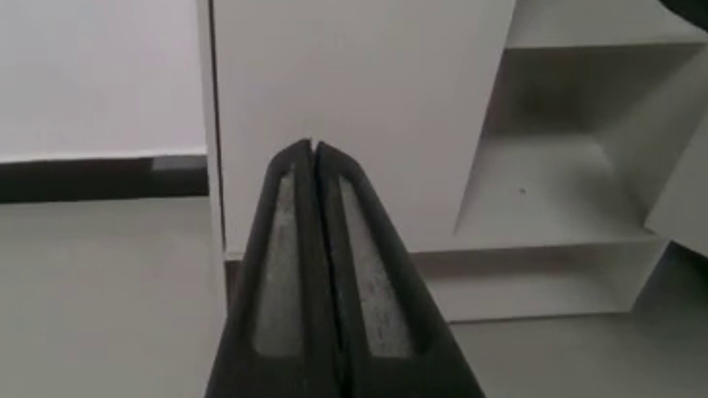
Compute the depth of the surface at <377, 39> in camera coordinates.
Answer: 17.9in
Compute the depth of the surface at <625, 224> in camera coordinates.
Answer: 25.8in
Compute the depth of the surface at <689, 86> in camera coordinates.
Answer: 23.3in
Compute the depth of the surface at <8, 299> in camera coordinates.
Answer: 25.5in
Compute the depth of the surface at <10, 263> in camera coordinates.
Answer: 26.6in
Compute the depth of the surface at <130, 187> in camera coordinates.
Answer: 29.9in
